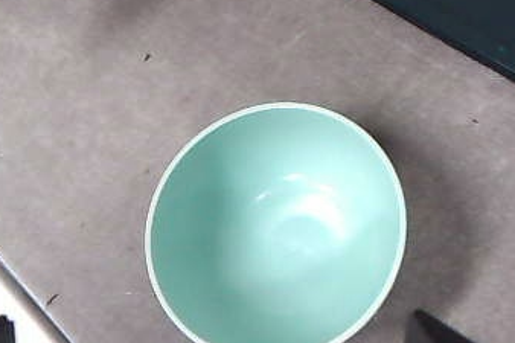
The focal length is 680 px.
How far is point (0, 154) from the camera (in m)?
0.447
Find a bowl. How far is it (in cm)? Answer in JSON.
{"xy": [276, 232], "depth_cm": 35.7}
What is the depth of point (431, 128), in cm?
35.1
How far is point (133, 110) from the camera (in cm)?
42.2
